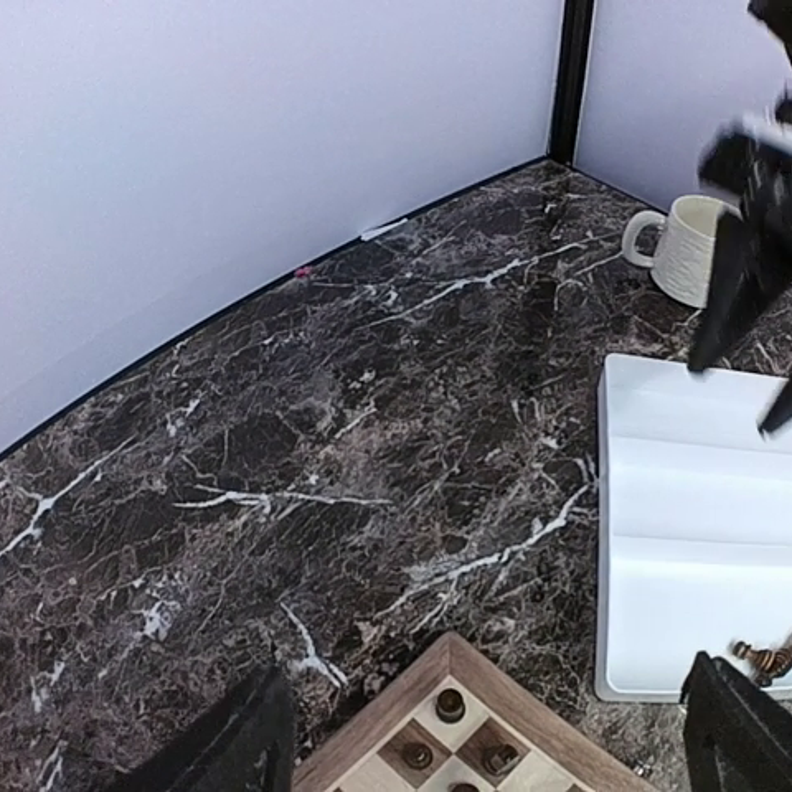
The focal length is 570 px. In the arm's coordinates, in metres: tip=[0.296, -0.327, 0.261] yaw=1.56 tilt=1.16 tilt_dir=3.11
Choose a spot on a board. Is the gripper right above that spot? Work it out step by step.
Board: pixel (365, 758)
Spot straight below the gripper: (467, 780)
Offset right in the picture ≈ -0.056 m
Offset up in the picture ≈ 0.010 m
Picture right, in the arm's axes = (cos(yaw), sin(yaw)) = (cos(1.56), sin(1.56)) = (0.011, 1.000)
Picture up, in the arm's axes = (-sin(yaw), cos(yaw)) = (-1.000, 0.011)
Move = offset right × picture right + offset up × picture up = -0.056 × (0.011, 1.000) + 0.010 × (-1.000, 0.011) = (-0.011, -0.056) m
New position = tip + move = (0.296, -0.327) + (-0.011, -0.056) = (0.285, -0.383) m
Distance to move = √((-0.011)² + (-0.056)²) = 0.057 m
Lined up (within 0.02 m)? 0.057 ≥ 0.02, so no
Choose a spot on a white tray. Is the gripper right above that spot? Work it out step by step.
White tray: pixel (743, 535)
Spot straight below the gripper: (467, 780)
Offset right in the picture ≈ 0.205 m
Offset up in the picture ≈ 0.160 m
Picture right, in the arm's axes = (cos(yaw), sin(yaw)) = (cos(1.56), sin(1.56)) = (0.011, 1.000)
Picture up, in the arm's axes = (-sin(yaw), cos(yaw)) = (-1.000, 0.011)
Move = offset right × picture right + offset up × picture up = 0.205 × (0.011, 1.000) + 0.160 × (-1.000, 0.011) = (-0.158, 0.207) m
New position = tip + move = (0.296, -0.327) + (-0.158, 0.207) = (0.138, -0.120) m
Distance to move = √((-0.158)² + 0.207²) = 0.260 m
Lined up (within 0.02 m)? 0.260 ≥ 0.02, so no
